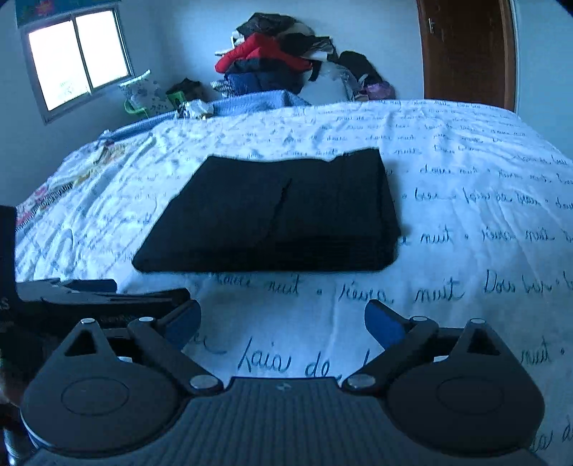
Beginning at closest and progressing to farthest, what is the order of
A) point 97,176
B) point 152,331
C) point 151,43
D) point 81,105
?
1. point 152,331
2. point 97,176
3. point 81,105
4. point 151,43

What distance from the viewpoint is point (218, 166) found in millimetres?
358

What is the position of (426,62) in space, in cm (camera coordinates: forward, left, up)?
(156.0, -112.3, 144.7)

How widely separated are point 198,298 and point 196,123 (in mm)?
716

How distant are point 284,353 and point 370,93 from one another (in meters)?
2.100

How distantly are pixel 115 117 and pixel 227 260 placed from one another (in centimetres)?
271.0

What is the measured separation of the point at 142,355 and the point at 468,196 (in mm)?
317

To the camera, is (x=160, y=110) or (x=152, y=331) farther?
(x=160, y=110)

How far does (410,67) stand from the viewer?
1.672 m

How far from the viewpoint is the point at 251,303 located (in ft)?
0.695

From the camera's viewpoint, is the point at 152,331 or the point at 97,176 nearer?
the point at 152,331

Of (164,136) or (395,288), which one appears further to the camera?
(164,136)

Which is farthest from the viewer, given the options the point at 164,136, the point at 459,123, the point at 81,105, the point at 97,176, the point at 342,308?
the point at 81,105

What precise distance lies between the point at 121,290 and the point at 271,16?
2316mm

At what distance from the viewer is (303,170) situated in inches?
12.18

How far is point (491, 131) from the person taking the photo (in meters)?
0.345

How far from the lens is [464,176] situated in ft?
0.887

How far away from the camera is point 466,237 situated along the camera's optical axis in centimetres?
20.9

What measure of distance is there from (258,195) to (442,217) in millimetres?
195

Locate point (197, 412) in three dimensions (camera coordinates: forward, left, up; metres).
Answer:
(0.045, 0.019, -0.036)

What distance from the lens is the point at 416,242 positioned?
0.723 ft

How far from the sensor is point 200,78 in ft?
7.583

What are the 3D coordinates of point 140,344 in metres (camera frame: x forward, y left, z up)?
(0.068, 0.044, -0.031)
